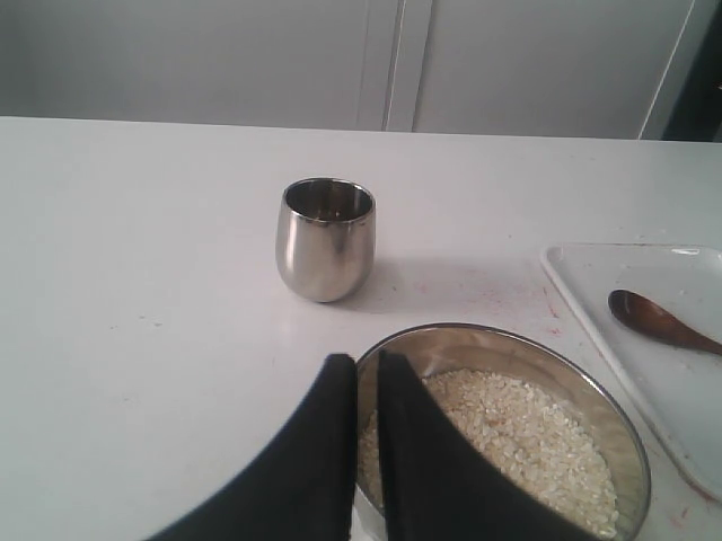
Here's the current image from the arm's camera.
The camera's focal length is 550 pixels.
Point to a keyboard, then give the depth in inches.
not in the image
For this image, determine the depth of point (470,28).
39.8 inches
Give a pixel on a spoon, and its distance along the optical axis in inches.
(660,321), 18.5 inches
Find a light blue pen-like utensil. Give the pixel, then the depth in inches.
light blue pen-like utensil not found
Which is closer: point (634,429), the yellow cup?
not visible
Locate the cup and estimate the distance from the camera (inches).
(324,239), 16.6 inches
